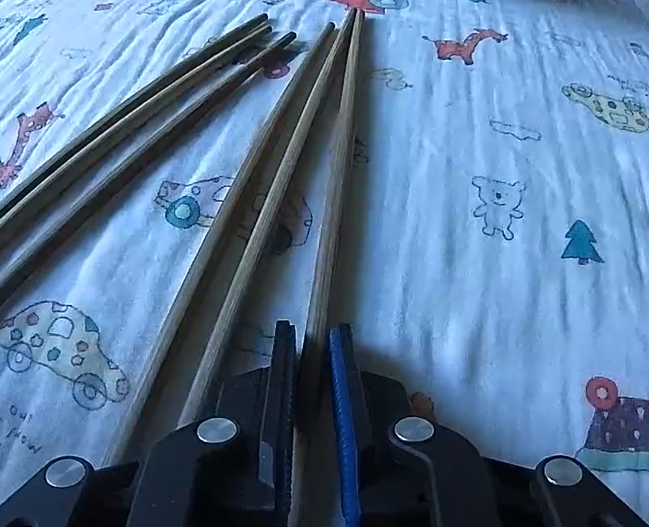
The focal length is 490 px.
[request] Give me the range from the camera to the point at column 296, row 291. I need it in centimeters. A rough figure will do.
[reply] 14
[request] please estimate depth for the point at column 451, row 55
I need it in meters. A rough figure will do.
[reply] 0.21
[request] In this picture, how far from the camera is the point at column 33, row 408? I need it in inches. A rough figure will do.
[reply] 5
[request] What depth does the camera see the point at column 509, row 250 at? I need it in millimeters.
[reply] 151
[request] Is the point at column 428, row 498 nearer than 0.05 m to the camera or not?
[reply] no
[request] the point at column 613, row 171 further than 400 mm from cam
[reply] no
